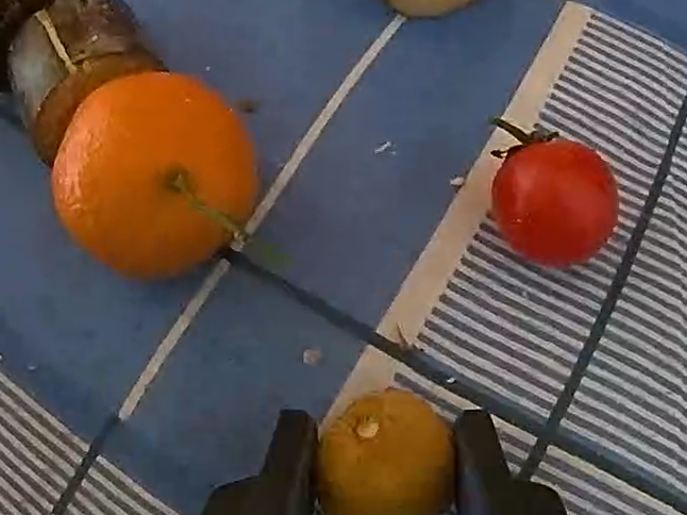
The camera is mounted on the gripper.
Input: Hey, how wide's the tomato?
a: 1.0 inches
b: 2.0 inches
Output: a
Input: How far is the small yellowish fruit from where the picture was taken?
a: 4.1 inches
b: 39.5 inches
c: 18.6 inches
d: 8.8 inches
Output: a
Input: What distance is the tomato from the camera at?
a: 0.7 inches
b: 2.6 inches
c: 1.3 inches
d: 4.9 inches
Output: d
